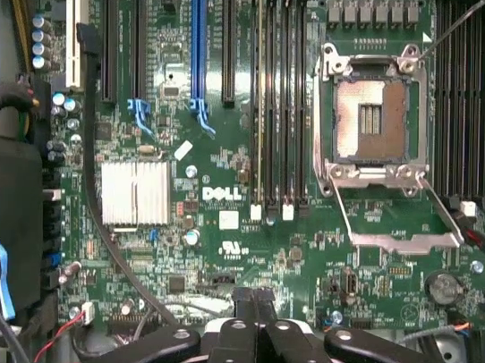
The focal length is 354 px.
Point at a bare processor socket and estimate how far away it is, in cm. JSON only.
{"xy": [371, 115], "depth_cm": 23.7}
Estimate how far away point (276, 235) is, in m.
0.242
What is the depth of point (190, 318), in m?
0.244
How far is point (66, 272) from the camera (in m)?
0.236
